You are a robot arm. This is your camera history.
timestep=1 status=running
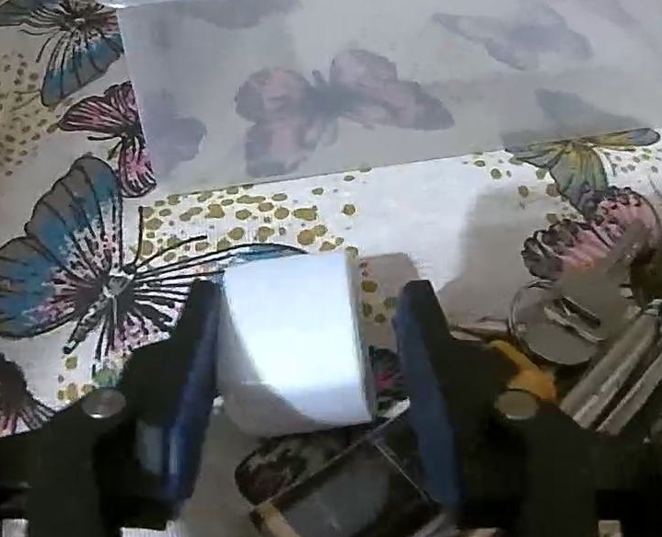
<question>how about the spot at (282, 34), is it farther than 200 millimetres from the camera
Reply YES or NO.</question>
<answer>NO</answer>
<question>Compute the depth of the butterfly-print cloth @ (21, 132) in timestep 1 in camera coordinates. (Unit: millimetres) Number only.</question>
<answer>182</answer>
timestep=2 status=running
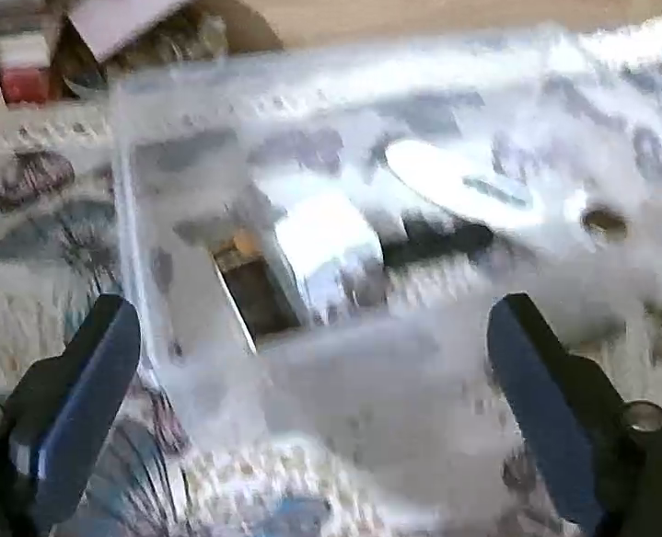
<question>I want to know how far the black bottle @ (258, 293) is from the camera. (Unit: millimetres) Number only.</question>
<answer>239</answer>
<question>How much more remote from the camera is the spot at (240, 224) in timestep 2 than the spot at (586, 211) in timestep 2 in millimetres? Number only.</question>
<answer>38</answer>
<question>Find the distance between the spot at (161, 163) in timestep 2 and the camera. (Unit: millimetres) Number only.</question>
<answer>306</answer>
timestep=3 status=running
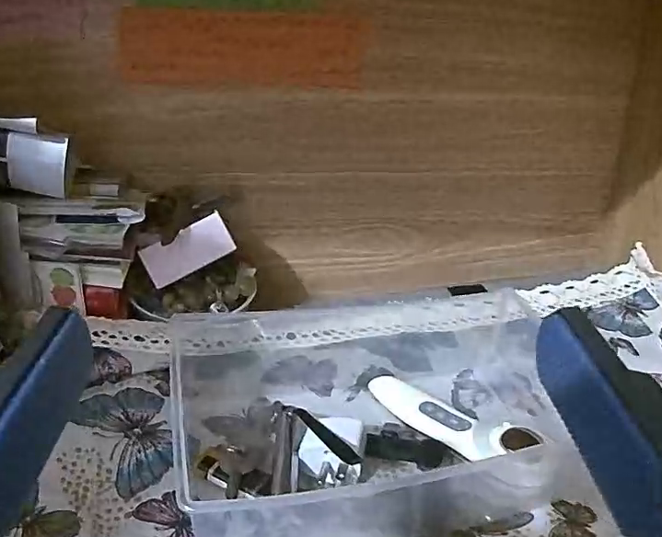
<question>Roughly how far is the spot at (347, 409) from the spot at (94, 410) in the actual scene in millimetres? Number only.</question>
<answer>178</answer>
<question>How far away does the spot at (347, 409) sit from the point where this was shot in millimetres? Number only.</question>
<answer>406</answer>
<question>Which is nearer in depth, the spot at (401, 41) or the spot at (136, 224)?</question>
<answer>spot at (136, 224)</answer>
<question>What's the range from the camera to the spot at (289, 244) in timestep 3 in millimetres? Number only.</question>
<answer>527</answer>
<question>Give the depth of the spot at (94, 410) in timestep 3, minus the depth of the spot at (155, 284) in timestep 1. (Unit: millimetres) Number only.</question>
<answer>204</answer>
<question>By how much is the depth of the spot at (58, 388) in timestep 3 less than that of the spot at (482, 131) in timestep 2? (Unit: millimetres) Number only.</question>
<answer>251</answer>
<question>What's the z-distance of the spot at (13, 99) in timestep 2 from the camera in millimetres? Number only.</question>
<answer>257</answer>
